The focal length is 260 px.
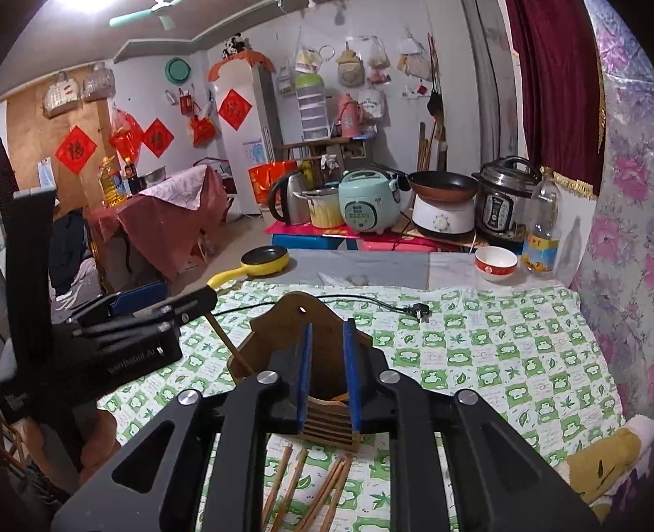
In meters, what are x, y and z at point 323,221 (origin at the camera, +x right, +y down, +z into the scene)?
(-0.012, -0.173, 0.995)

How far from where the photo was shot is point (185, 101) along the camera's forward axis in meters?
2.134

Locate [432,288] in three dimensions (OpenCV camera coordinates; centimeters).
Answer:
(25.1, 5.4, 57.3)

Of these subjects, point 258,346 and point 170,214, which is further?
point 170,214

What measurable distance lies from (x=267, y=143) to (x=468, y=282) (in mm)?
2238

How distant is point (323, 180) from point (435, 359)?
183.2cm

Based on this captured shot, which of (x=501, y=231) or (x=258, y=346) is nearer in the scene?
(x=258, y=346)

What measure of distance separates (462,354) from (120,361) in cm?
44.6

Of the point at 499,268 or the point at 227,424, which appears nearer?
the point at 227,424

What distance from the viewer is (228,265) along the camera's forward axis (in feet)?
6.079

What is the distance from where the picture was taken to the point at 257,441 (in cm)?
4.9

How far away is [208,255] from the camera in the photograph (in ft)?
6.691

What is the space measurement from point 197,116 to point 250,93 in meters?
0.912

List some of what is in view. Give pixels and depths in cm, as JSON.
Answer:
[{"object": "green-and-white checked tablecloth", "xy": [492, 355], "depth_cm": 34.9}]

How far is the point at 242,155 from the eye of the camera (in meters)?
2.316

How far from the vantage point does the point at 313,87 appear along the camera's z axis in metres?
1.703

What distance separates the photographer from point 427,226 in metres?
0.777

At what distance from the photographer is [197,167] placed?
164.7cm
